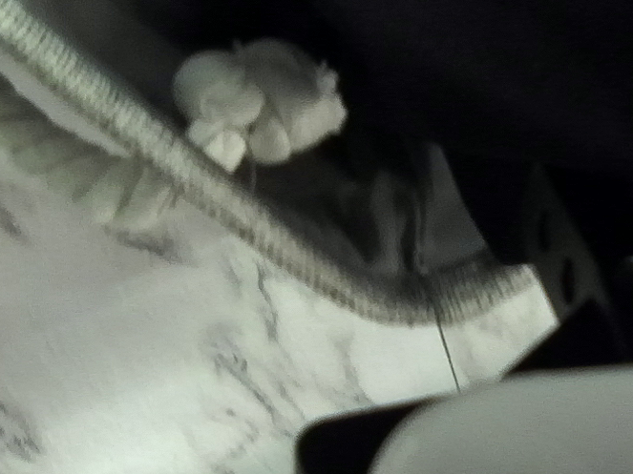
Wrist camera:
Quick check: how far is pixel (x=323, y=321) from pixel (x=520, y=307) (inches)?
3.4in.
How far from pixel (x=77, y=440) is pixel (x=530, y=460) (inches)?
14.5in.
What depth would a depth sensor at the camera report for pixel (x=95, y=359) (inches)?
15.4in.
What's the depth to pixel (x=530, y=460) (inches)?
3.0in.
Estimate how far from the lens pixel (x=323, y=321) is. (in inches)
16.2in.
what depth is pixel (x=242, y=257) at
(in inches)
14.8in.
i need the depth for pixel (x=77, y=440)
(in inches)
16.5in.
